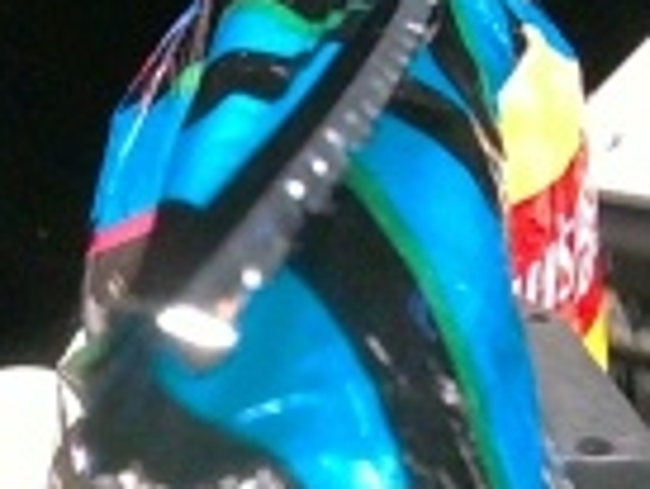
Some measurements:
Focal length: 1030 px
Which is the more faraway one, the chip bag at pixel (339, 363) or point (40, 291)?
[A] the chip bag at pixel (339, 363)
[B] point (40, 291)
B
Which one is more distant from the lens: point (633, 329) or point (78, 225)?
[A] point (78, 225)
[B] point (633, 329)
A
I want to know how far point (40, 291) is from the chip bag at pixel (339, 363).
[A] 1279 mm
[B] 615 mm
A
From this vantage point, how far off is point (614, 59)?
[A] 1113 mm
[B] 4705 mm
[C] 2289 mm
A
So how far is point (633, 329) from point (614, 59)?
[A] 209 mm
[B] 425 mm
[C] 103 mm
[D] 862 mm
D
